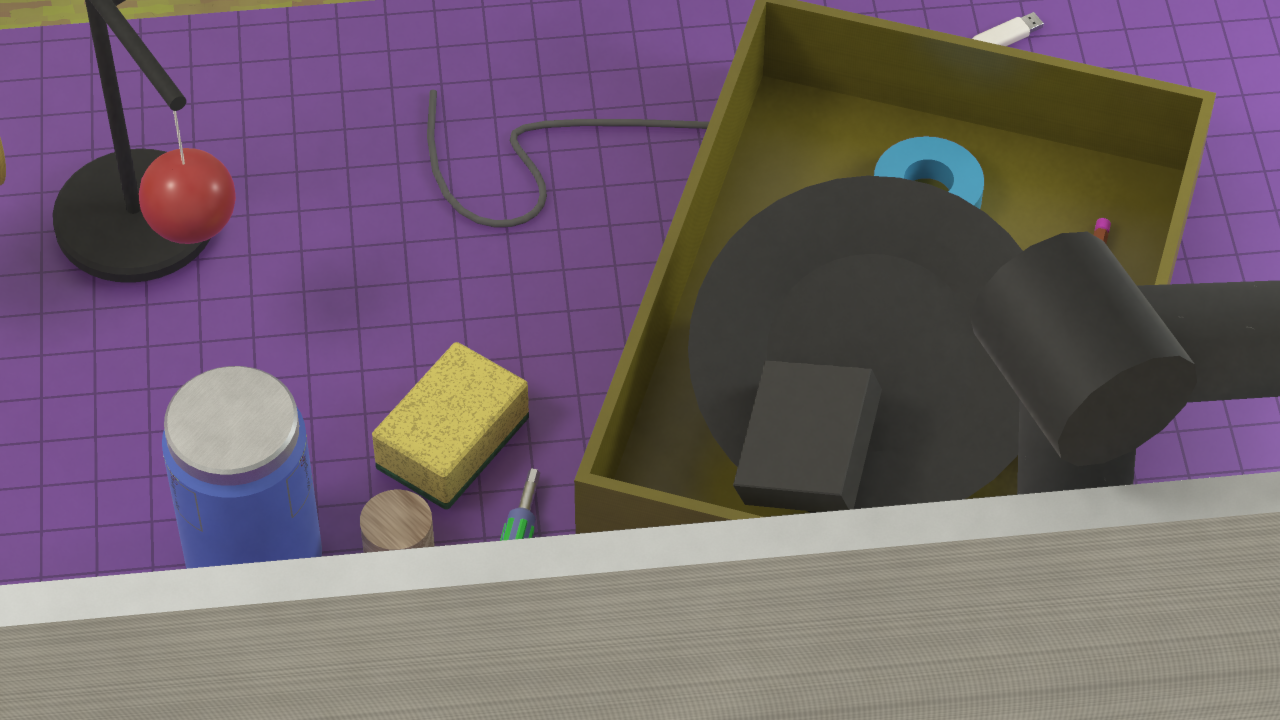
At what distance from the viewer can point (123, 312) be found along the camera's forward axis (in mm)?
2043

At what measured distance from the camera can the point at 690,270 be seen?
2059 mm

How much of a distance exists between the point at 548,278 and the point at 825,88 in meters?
0.239

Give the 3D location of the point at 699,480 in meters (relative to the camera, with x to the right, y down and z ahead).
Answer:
(0.036, 0.073, 1.965)

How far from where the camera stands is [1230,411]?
2.000 m

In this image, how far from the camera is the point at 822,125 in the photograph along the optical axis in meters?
2.132

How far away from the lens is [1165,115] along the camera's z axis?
2.074 metres

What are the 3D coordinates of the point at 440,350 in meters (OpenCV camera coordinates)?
(-0.124, -0.006, 2.026)

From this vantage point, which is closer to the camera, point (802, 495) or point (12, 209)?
point (802, 495)

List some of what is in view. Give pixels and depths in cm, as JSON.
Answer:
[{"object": "sponge", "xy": [451, 425], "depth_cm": 194.6}, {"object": "cylinder", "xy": [396, 522], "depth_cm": 190.6}]

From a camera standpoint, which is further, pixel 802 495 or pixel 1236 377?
pixel 802 495

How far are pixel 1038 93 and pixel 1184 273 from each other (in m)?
0.150

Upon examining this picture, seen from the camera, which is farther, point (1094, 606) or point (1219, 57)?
point (1219, 57)

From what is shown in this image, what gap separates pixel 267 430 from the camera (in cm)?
181.2

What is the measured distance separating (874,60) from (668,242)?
0.740 ft

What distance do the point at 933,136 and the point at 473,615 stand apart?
33.72 inches

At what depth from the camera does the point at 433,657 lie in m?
1.375

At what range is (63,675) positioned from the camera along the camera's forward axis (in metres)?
1.354
